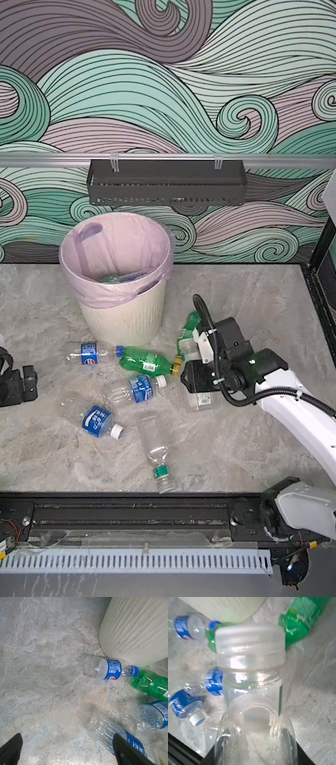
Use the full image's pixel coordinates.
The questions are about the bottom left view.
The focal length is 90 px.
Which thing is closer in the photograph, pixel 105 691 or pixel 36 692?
pixel 36 692

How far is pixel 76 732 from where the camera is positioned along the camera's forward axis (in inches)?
10.12

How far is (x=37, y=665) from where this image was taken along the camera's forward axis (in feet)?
0.900

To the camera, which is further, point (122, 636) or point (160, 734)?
point (160, 734)

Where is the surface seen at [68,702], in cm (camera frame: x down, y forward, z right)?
(6.0, 27.1, -4.7)

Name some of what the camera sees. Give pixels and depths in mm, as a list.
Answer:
- blue-labelled bottle (105, 732): 260 mm

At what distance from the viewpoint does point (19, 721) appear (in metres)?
0.223

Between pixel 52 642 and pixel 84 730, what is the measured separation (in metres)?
0.274

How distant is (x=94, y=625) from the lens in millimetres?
371

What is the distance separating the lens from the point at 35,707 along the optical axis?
0.243 metres

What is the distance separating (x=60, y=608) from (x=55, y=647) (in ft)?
0.520

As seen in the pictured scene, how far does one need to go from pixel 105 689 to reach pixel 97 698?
1.54 inches

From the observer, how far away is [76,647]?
32.6 cm

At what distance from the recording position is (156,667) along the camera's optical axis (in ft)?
1.278

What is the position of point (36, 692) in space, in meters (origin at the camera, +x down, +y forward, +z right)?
(0.033, 0.253, -0.138)

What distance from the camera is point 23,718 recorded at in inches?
8.96

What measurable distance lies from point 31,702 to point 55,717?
0.080 m
